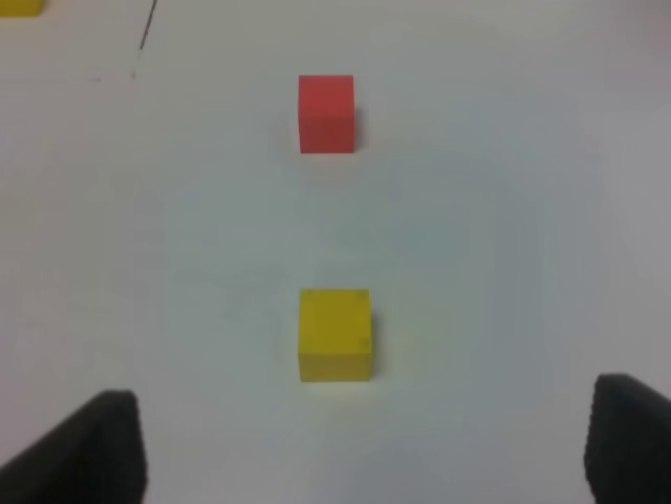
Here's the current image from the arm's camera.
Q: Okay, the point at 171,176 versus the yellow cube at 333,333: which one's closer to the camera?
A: The yellow cube at 333,333 is nearer.
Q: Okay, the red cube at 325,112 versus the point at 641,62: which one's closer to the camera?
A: The red cube at 325,112 is nearer.
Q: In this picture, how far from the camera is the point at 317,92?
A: Around 44.8 centimetres.
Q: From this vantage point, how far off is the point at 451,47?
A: Depth: 55.1 centimetres.
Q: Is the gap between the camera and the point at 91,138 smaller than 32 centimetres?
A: Nope.
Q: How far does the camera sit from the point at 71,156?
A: Its depth is about 46.9 centimetres.
